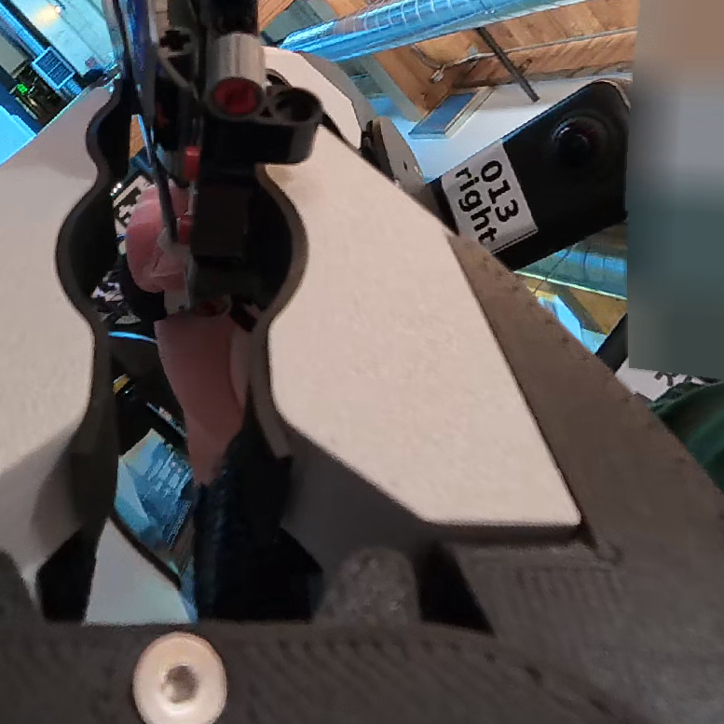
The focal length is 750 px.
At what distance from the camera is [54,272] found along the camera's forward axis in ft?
0.271

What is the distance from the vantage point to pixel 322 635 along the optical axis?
5.9 centimetres

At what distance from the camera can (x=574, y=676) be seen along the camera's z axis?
66 millimetres

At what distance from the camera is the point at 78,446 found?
7.0cm

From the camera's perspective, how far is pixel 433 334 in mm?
86

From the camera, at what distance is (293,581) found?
4.61 inches
